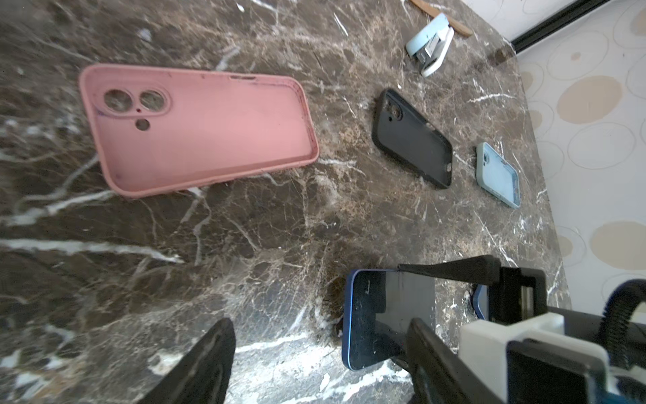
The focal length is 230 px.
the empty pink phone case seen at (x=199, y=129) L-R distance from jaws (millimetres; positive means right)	-85
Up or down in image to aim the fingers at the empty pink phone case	up
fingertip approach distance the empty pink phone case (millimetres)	108
